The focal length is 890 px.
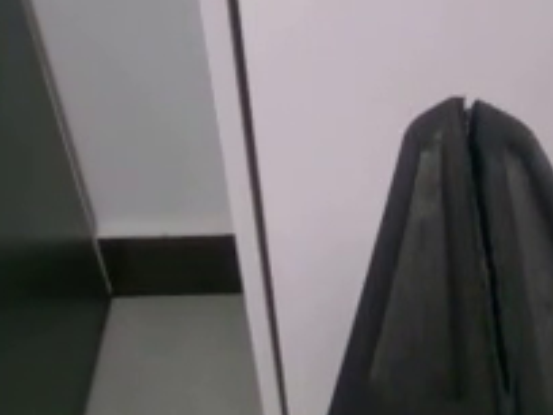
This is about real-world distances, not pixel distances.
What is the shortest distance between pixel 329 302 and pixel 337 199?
74 mm

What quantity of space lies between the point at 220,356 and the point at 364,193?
49.5 centimetres

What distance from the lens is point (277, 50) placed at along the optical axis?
345 millimetres

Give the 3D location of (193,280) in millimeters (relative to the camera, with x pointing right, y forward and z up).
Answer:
(-82, 916, -73)

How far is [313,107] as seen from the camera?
366mm

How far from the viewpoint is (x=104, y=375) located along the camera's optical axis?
86.6 cm

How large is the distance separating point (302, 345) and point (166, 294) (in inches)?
18.04

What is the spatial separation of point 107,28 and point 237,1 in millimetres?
418

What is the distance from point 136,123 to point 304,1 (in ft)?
1.591

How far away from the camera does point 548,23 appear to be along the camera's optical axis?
336mm

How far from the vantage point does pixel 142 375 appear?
85.9 centimetres

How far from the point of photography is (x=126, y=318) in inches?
35.52

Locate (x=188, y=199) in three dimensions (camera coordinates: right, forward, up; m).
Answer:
(-0.081, 0.844, 0.008)

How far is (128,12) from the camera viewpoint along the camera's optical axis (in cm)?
71.7

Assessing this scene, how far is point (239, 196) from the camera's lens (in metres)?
0.400

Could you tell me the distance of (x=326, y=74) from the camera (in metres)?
0.354

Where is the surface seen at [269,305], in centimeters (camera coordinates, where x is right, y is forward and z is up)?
(-0.3, 45.7, -4.9)
